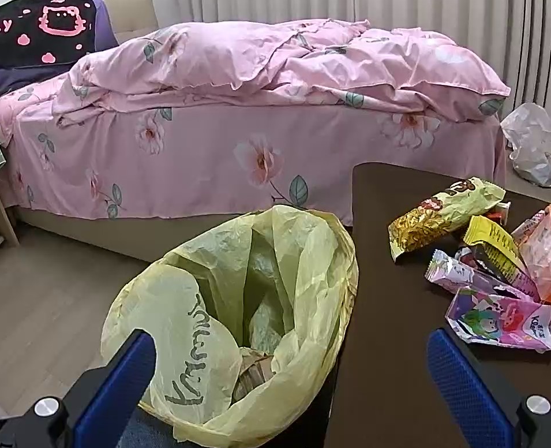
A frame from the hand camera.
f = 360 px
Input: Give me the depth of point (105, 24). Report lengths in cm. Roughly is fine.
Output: approximately 173 cm
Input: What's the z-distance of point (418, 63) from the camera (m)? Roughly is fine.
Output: approximately 0.56 m
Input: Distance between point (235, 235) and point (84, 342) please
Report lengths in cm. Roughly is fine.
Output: approximately 78 cm
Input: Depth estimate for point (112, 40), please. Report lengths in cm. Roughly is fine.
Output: approximately 178 cm
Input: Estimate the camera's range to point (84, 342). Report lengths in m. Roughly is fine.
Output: approximately 0.90 m
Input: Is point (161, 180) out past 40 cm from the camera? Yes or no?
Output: yes
